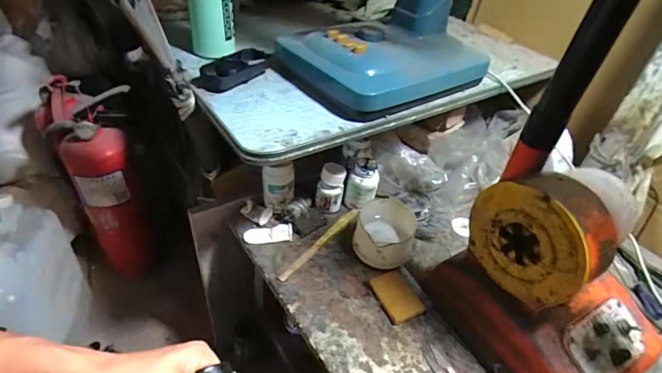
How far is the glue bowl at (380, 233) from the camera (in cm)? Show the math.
Endpoints: (384, 198), (384, 269)
True size ~ 10.7 cm
Size in the image = 269 - 198 = 71 px
Focal length ~ 380 px
Distance from the camera = focal length * true size / size in the image = 380 * 10.7 / 71 = 57.3 cm
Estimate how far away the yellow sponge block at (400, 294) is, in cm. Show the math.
Endpoints: (382, 274), (411, 319)
True size ~ 7.4 cm
Size in the image = sqrt((411 - 382)**2 + (319 - 274)**2) = 54 px
Distance from the camera = focal length * true size / size in the image = 380 * 7.4 / 54 = 52.1 cm
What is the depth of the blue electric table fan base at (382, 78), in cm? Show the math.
Endpoints: (280, 71), (490, 61)
True size ~ 33.1 cm
Size in the image = sqrt((490 - 280)**2 + (71 - 61)**2) = 210 px
Distance from the camera = focal length * true size / size in the image = 380 * 33.1 / 210 = 59.9 cm
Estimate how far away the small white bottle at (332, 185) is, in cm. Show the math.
Endpoints: (334, 162), (326, 214)
True size ~ 8.7 cm
Size in the image = sqrt((334 - 326)**2 + (214 - 162)**2) = 53 px
Distance from the camera = focal length * true size / size in the image = 380 * 8.7 / 53 = 62.4 cm
